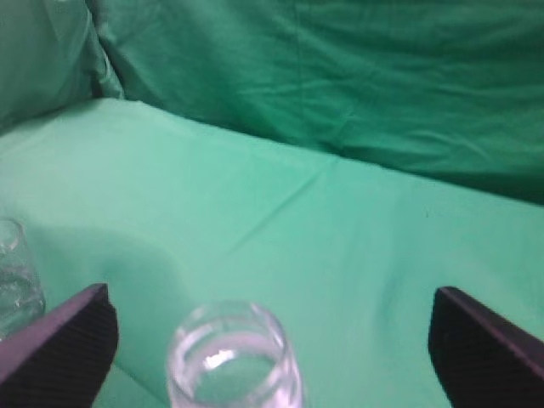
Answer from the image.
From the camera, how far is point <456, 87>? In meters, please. ~0.430 m.
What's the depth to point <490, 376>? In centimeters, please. ~8.9 cm.
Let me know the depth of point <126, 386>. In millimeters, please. ~296 mm.
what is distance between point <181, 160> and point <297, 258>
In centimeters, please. ~27.4 cm.
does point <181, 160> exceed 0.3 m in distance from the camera Yes.
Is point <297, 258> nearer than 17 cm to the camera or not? No.
